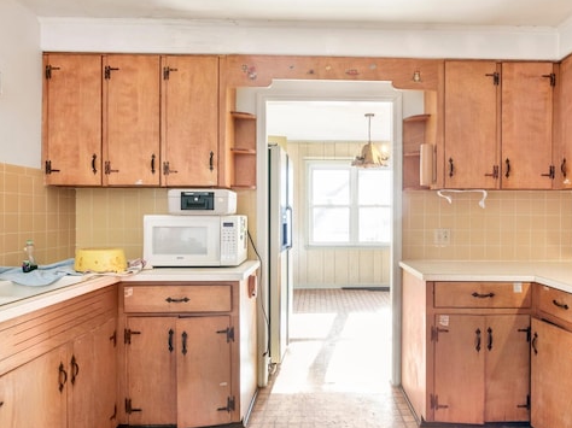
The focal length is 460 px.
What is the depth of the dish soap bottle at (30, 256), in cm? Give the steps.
Edge pixels: (26, 240), (32, 271)
True size ≈ 16.5 cm
Apparent size = √((32 - 26)² + (271 - 240)²) = 32 px
Depth = focal length × true size / apparent size = 460 × 16.5 / 32 = 237.2 cm
